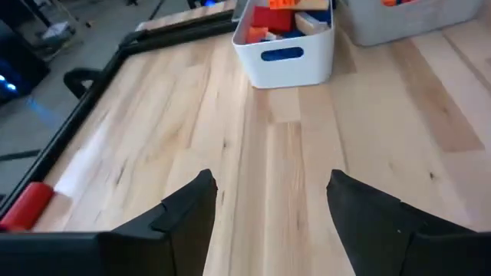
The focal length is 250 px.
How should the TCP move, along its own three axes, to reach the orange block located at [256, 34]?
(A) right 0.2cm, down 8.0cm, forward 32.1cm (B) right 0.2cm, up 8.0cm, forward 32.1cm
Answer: B
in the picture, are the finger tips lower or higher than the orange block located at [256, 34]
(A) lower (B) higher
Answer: A
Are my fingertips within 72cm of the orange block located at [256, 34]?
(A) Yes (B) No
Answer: A
